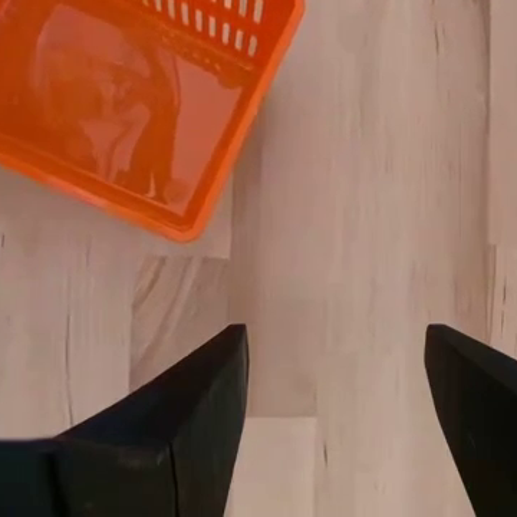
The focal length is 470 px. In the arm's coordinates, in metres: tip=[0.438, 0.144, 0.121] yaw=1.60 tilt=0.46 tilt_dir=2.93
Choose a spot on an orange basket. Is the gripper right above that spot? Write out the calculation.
Orange basket: pixel (99, 92)
Spot straight below the gripper: (295, 320)
Offset right in the picture ~ -0.096 m
Offset up in the picture ~ 0.109 m
Picture right, in the arm's axes = (cos(yaw), sin(yaw)) = (cos(1.60), sin(1.60)) = (-0.029, 1.000)
Picture up, in the arm's axes = (-sin(yaw), cos(yaw)) = (-1.000, -0.029)
Move = offset right * picture right + offset up * picture up = -0.096 * (-0.029, 1.000) + 0.109 * (-1.000, -0.029) = (-0.106, -0.099) m
New position = tip + move = (0.438, 0.144) + (-0.106, -0.099) = (0.332, 0.045) m
Length of the move = sqrt((-0.106)**2 + (-0.099)**2) = 0.145 m
Lined up (within 0.02 m)? 0.145 >= 0.02, so no
